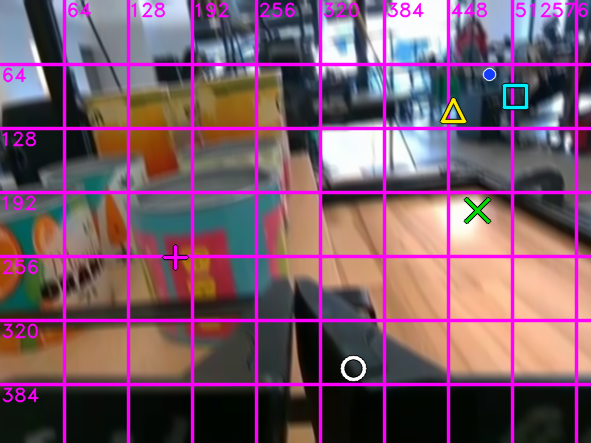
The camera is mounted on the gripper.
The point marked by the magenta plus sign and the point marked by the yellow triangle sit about six hundred eleven centimetres from each other.
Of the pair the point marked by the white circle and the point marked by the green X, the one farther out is the point marked by the green X.
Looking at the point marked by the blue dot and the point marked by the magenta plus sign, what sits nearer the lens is the point marked by the magenta plus sign.
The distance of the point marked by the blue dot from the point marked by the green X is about five hundred four centimetres.
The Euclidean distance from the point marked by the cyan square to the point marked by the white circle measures five hundred sixty-six centimetres.
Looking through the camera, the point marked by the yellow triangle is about five hundred sixty-five centimetres away.
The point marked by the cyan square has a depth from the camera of four hundred ninety centimetres.
